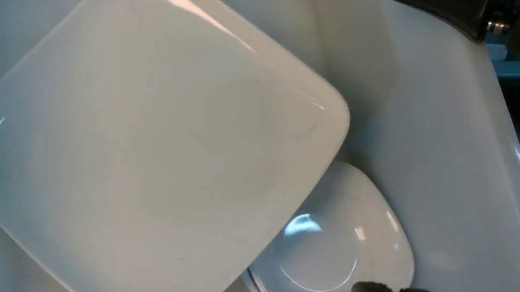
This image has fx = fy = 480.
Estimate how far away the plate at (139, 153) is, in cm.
40.4
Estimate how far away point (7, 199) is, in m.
0.37
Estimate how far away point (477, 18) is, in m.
0.28
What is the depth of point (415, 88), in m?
0.36
